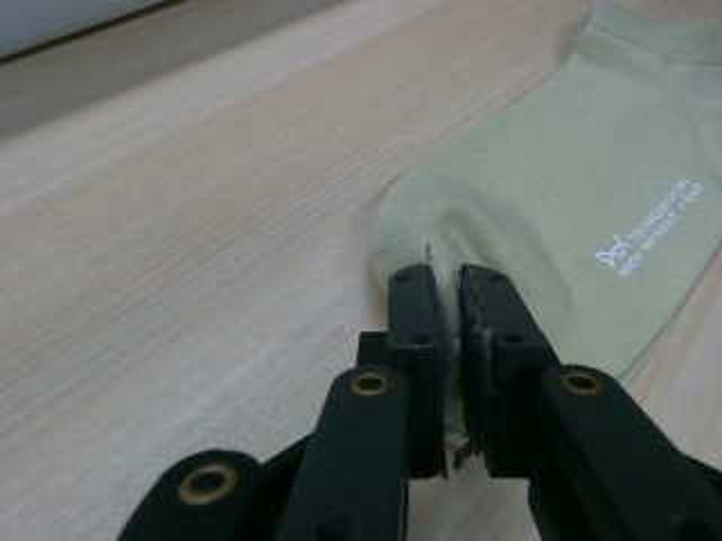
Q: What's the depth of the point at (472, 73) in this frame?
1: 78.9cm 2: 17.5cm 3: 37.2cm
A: 2: 17.5cm
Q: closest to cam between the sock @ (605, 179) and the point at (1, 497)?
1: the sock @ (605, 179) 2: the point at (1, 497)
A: 2: the point at (1, 497)
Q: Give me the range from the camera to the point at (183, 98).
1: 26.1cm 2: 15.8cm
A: 2: 15.8cm
